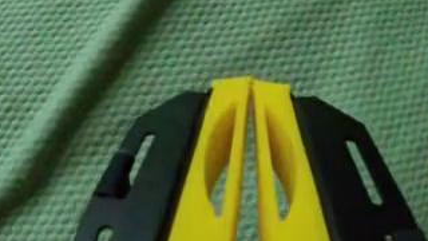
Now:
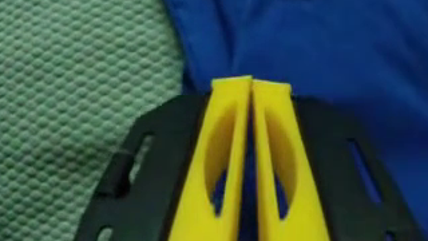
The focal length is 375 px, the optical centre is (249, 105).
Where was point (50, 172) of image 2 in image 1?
out of view
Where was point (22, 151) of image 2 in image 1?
out of view
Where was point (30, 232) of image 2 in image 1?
out of view
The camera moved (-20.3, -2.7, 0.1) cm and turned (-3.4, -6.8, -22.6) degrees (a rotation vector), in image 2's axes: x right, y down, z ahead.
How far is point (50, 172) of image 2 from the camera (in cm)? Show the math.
Same point in image 1: out of view, so can't triangulate
Depth ~ 25.7 cm
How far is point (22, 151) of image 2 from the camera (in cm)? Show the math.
Same point in image 1: out of view, so can't triangulate
Depth ~ 25.4 cm
